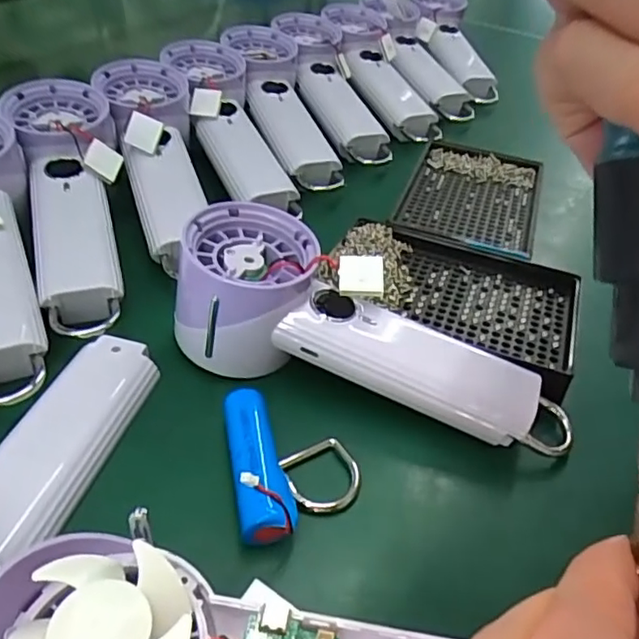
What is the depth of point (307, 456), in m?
0.25
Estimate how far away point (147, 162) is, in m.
0.36
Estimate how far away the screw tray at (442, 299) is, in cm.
33.6
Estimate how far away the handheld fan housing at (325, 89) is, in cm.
51.5
